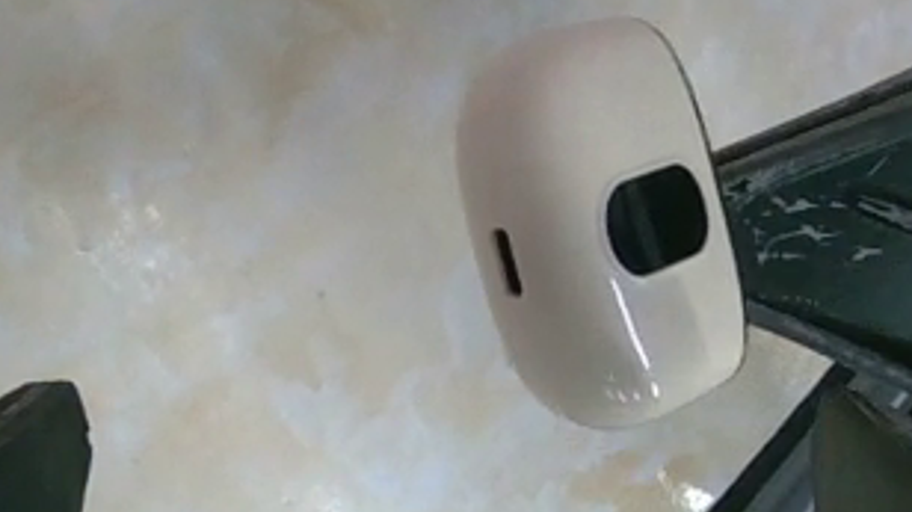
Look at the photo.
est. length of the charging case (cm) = 5
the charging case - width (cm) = 3
